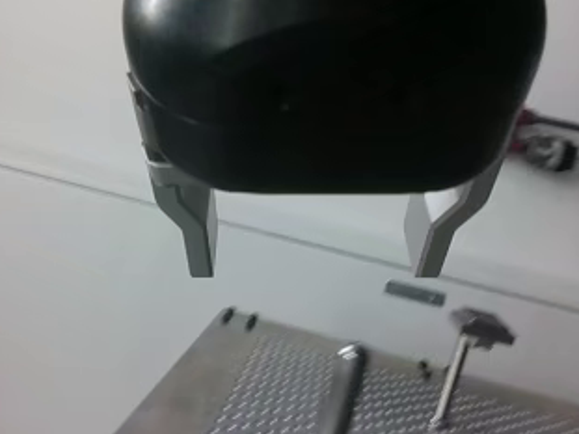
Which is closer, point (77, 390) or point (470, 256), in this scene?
point (77, 390)

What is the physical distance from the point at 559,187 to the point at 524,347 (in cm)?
42.6

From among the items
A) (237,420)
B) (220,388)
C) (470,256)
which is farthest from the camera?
(470,256)

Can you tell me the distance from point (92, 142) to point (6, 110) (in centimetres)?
24.7

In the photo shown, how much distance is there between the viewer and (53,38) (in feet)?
4.684

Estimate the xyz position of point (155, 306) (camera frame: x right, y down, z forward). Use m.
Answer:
(-0.289, 0.193, 1.207)

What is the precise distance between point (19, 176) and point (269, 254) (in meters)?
0.562

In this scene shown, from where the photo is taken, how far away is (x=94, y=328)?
123.0 centimetres

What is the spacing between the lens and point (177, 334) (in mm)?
1210

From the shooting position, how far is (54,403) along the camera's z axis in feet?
4.152

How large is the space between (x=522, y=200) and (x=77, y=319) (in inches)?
41.68

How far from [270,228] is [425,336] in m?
0.385

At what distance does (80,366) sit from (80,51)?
770mm

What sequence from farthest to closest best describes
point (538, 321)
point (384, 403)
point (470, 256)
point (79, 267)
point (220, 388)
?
point (470, 256) > point (79, 267) > point (538, 321) > point (384, 403) > point (220, 388)

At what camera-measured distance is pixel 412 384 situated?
60.8cm

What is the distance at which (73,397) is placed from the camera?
1259 millimetres

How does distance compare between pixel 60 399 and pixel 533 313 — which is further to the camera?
pixel 60 399

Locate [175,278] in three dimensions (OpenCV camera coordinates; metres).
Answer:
(-0.242, 0.131, 1.193)

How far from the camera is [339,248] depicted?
1.149 m

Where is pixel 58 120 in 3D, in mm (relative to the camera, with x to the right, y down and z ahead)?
(-593, -249, 1450)

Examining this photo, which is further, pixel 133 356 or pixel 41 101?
pixel 41 101

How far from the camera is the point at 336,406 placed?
0.205 m

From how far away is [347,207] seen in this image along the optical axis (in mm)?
1422
